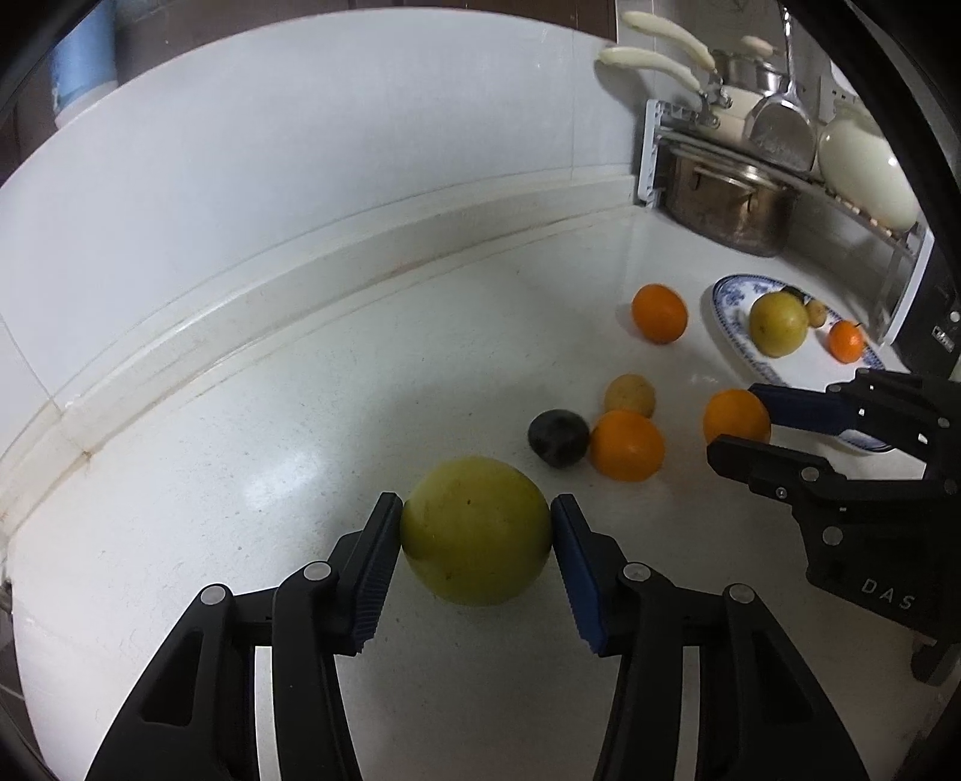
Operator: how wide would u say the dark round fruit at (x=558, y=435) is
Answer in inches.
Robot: 1.1in
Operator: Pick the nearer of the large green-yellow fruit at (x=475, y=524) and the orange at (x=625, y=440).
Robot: the large green-yellow fruit
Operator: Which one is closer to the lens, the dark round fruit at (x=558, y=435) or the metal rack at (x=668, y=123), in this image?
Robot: the dark round fruit
